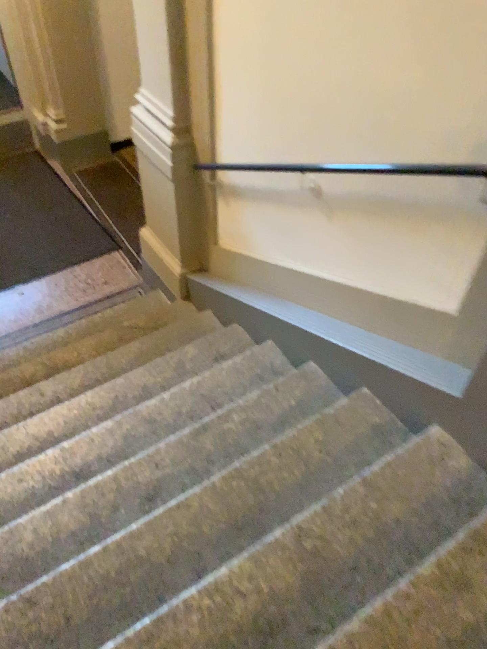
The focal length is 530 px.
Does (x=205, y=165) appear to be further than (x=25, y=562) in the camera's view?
Yes

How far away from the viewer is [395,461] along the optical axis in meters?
1.84

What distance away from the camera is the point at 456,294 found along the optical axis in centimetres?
179

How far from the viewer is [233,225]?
3.06 metres

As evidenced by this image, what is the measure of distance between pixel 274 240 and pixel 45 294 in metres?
2.17

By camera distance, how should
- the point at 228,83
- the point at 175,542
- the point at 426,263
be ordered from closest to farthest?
the point at 175,542 < the point at 426,263 < the point at 228,83

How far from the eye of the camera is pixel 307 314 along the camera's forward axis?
8.41ft

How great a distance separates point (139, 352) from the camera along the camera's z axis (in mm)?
3176

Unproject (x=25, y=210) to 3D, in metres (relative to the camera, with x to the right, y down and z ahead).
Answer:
(-1.98, -0.98, 4.88)

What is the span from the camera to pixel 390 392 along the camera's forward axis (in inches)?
82.3

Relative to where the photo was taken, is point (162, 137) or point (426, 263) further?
point (162, 137)

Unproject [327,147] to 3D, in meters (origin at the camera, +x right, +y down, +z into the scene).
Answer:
(0.33, -0.67, 2.08)

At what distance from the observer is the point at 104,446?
234 cm

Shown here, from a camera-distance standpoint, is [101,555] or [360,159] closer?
[101,555]

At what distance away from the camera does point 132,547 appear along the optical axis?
180cm

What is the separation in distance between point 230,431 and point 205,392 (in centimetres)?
38

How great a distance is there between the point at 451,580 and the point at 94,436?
5.26ft

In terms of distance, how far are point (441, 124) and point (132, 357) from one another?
2128 mm

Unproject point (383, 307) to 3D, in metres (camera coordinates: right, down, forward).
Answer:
(0.57, -0.04, 2.17)

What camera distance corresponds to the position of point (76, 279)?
167 inches

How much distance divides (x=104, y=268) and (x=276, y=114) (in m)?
2.46

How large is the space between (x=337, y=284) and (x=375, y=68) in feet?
3.01

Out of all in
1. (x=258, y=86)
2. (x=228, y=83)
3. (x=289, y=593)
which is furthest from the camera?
(x=228, y=83)
